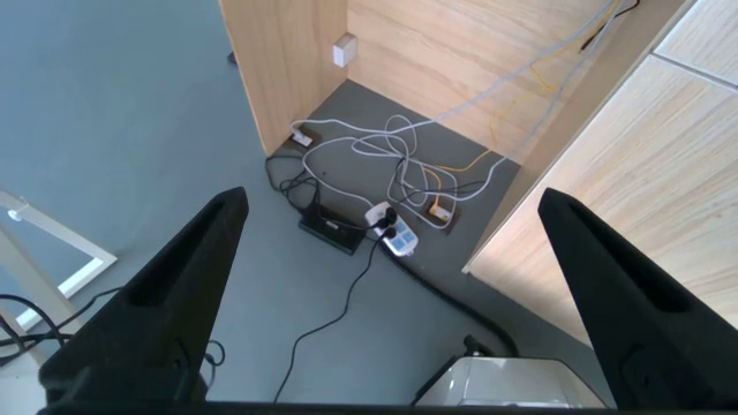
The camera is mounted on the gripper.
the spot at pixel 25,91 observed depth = 123.4 cm
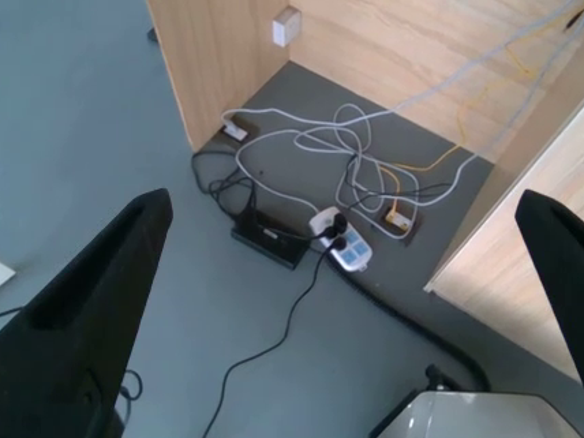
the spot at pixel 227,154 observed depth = 118.7 cm
